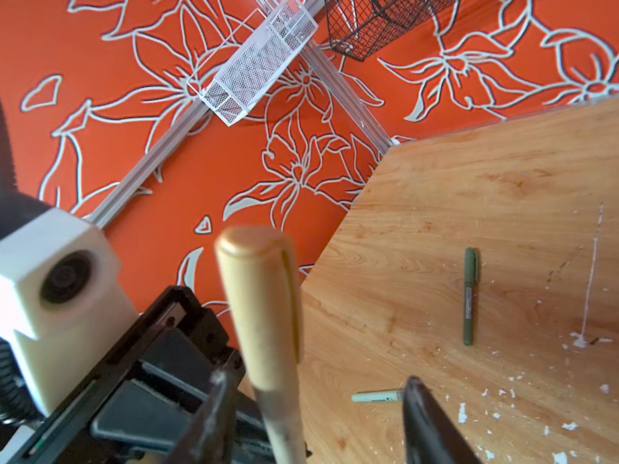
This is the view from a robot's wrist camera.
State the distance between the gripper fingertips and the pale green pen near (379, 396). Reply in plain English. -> Right now, the pale green pen near (379, 396) is 42.0 centimeters from the gripper tips.
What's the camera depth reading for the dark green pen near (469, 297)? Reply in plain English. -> The dark green pen near (469, 297) sits 44.8 centimeters from the camera.
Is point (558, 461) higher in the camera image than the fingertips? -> No.
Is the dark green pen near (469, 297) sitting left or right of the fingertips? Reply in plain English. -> Relative to the end effector, the dark green pen near (469, 297) falls on the right.
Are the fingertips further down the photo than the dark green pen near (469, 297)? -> Yes.
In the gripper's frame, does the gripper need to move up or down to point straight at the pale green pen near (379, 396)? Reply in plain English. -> In gripper coordinates, the vertical direction toward the pale green pen near (379, 396) is down.
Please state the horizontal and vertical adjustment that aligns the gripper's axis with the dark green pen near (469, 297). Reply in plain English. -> To line the gripper up with the dark green pen near (469, 297) in its own frame, it should move 20.4 centimeters right and 21.9 centimeters down.
